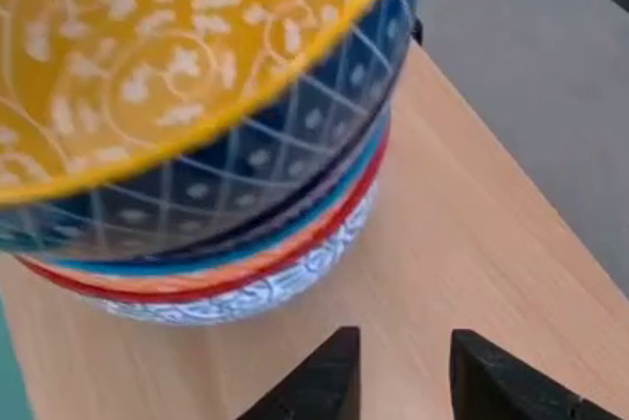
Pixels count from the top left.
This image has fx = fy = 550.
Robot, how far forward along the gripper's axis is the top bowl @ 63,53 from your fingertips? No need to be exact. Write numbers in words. Fifty-nine millimetres.
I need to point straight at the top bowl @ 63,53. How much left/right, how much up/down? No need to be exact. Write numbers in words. Eighty-nine millimetres left, then fifty-six millimetres up.
